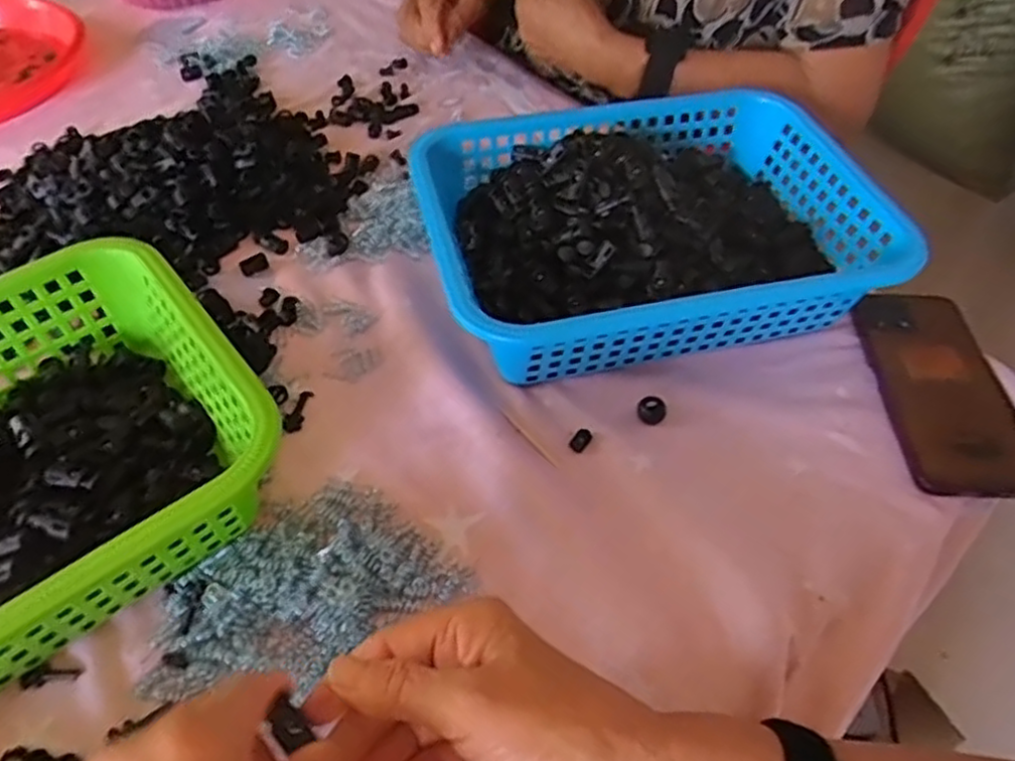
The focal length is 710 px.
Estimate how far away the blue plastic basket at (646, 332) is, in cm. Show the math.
Edges: (442, 289), (899, 205)
Physical size ≈ 32.8 cm
Size in pixels = √((899 − 442)² + (289 − 205)²) = 465 px
Distance = focal length × physical size ÷ size in pixels = 710 × 32.8 ÷ 465 = 50.1 cm
